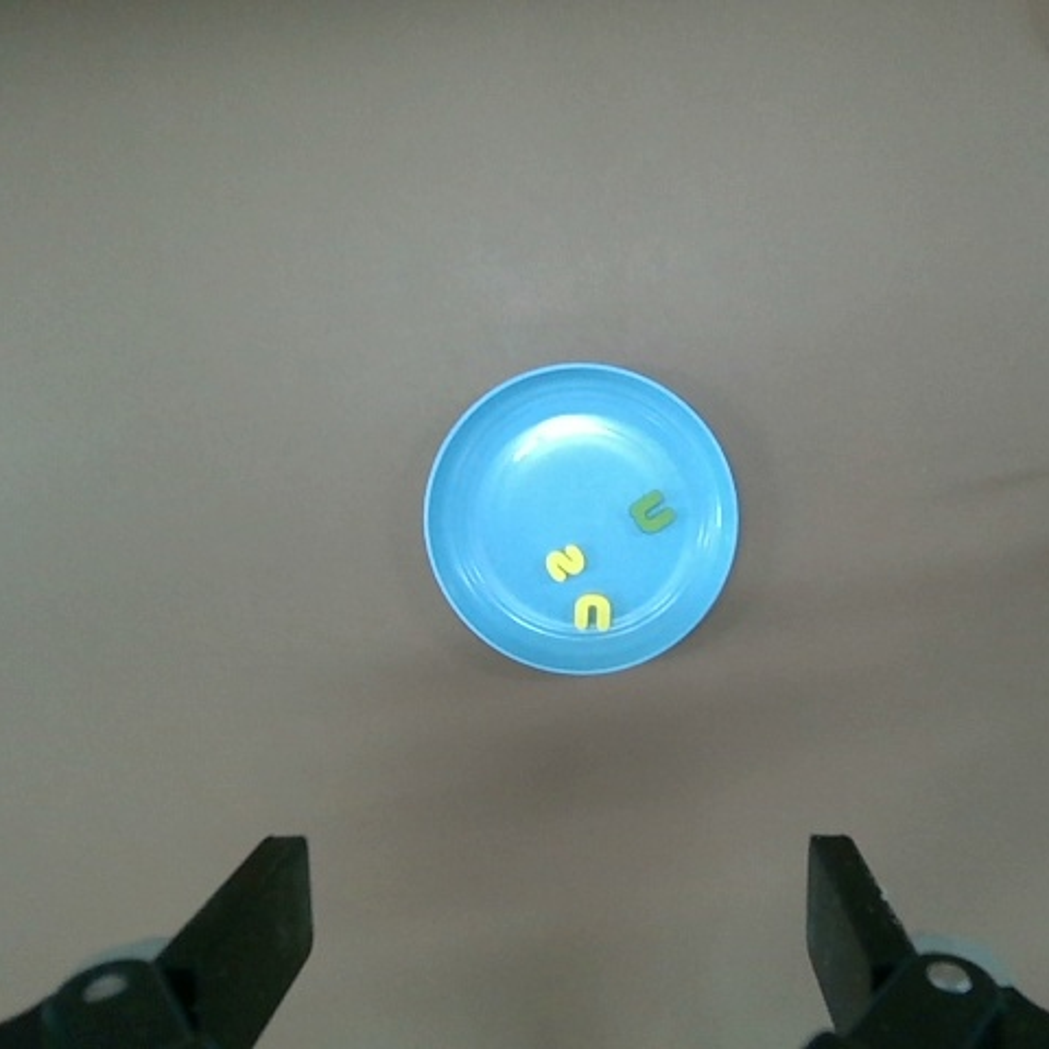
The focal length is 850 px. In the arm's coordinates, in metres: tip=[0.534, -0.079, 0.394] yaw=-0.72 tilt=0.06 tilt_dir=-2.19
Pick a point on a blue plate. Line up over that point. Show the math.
Blue plate: pixel (580, 508)
Going straight down, the gripper lands at: (595, 542)
Gap right in the picture ≈ -0.009 m
Gap up in the picture ≈ 0.023 m
Picture right, in the arm's axes = (cos(yaw), sin(yaw)) = (cos(-0.72), sin(-0.72)) = (0.752, -0.659)
Picture up, in the arm's axes = (-sin(yaw), cos(yaw)) = (0.659, 0.752)
Move = gap right * picture right + gap up * picture up = -0.009 * (0.752, -0.659) + 0.023 * (0.659, 0.752) = (0.008, 0.023) m
New position = tip + move = (0.534, -0.079) + (0.008, 0.023) = (0.542, -0.056) m
Distance to move = sqrt(0.008^2 + 0.023^2) = 0.024 m
Lined up already (within 0.02 m)? 0.024 >= 0.02, so no
